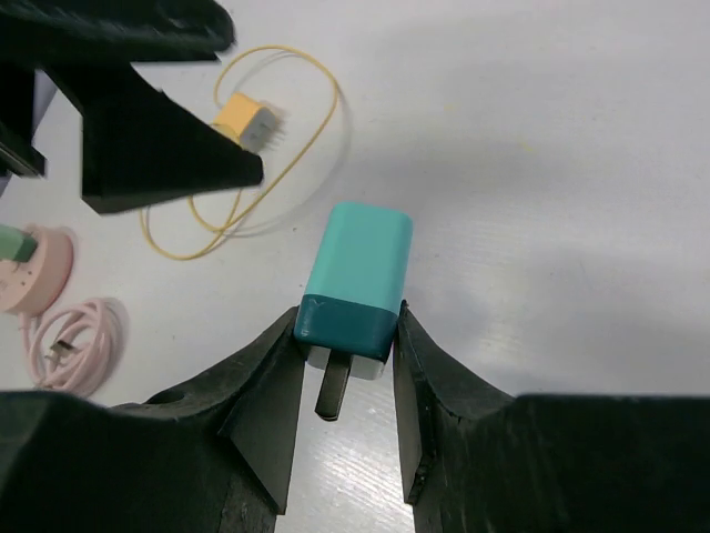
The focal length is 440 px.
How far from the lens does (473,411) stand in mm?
65

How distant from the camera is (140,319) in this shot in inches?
15.69

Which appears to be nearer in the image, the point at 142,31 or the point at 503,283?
the point at 142,31

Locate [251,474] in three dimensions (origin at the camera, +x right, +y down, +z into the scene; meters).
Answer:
(-0.021, 0.039, 0.081)

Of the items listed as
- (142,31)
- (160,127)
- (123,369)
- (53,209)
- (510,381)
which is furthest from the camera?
(53,209)

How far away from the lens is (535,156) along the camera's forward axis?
292mm

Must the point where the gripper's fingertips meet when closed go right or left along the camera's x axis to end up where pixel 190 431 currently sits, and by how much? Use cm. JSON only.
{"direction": "left", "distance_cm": 1.6}

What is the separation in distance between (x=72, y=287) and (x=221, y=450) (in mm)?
485

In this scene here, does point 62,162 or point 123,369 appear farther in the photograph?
point 62,162

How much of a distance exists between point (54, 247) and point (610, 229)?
20.34 inches

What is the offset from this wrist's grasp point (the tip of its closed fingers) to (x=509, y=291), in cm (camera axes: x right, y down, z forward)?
(9.6, -0.1, 12.2)

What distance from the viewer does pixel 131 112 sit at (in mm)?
199

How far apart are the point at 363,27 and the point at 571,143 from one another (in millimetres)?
227

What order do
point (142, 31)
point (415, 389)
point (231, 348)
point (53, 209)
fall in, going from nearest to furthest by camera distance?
1. point (415, 389)
2. point (142, 31)
3. point (231, 348)
4. point (53, 209)

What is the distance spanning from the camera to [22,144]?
0.159 meters

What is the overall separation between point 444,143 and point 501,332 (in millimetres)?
146

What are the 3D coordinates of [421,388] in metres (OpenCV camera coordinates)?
(0.011, 0.023, 0.081)

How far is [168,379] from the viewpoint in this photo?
363mm

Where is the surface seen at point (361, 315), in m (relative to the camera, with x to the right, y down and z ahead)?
(-0.001, 0.014, 0.115)

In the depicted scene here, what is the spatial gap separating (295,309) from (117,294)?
14.20 inches

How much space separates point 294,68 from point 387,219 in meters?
0.348

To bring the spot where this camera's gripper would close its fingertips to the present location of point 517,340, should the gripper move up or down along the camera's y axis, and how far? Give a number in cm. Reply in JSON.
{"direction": "down", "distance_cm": 2.7}

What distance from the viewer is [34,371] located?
0.418m

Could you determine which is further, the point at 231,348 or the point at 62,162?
the point at 62,162

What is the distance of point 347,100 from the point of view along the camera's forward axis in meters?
0.378

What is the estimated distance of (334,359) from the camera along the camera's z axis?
121mm

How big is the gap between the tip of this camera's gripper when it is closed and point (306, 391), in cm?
17.6
